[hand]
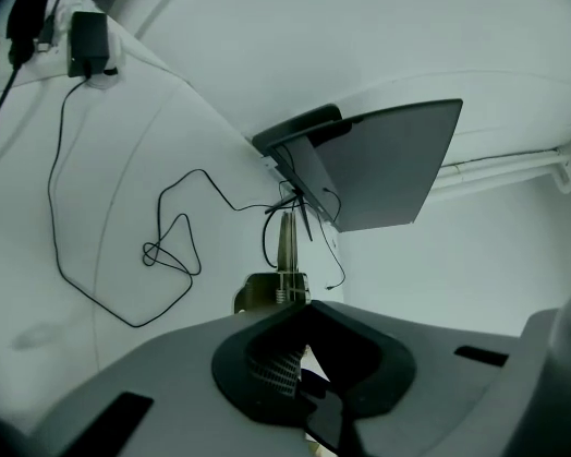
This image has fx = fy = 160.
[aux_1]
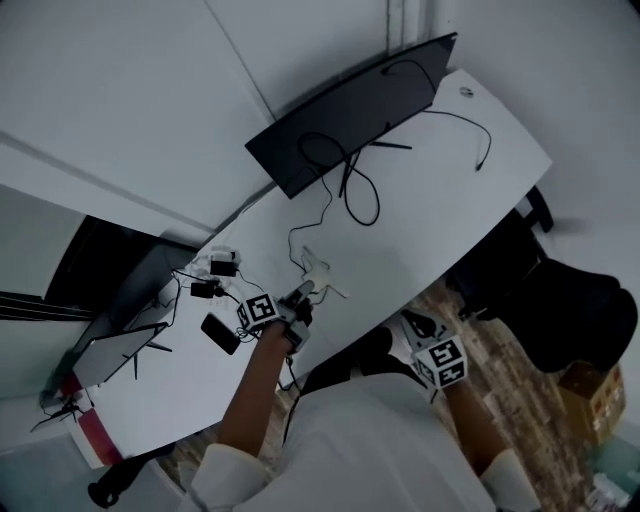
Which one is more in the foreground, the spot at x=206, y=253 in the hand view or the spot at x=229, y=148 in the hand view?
Going with the spot at x=206, y=253 in the hand view.

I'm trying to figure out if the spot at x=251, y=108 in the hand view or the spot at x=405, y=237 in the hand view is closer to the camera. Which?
Pretty sure it's the spot at x=251, y=108 in the hand view.

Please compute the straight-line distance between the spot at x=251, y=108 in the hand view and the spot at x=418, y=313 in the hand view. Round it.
141 cm or so.

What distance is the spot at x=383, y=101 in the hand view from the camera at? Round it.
Roughly 36 cm from the viewpoint.

